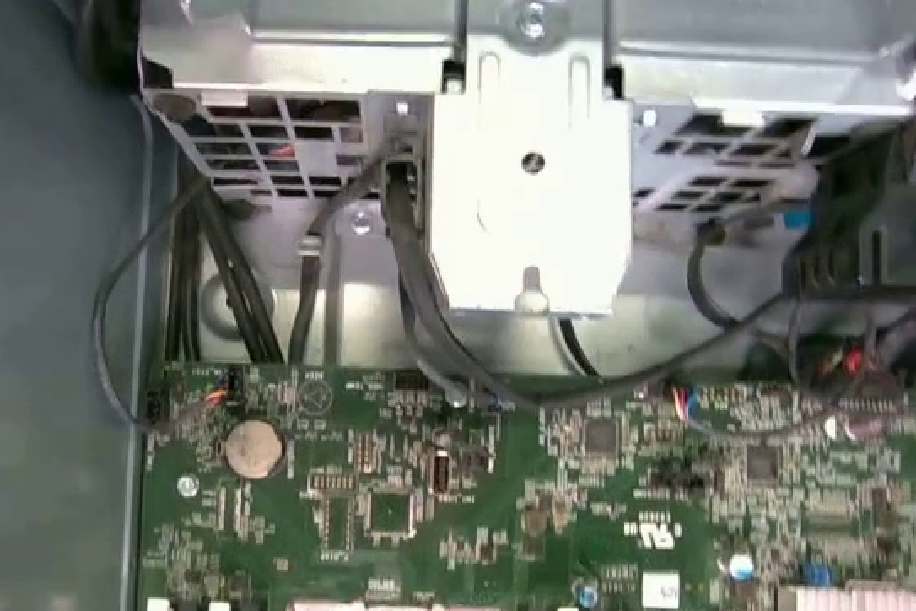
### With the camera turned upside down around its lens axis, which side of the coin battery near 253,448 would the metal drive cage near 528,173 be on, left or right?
left

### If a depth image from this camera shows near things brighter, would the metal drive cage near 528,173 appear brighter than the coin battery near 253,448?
yes

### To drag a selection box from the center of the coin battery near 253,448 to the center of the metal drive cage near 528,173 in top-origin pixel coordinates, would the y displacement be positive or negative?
negative

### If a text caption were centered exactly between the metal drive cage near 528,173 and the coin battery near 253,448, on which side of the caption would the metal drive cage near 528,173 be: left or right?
right

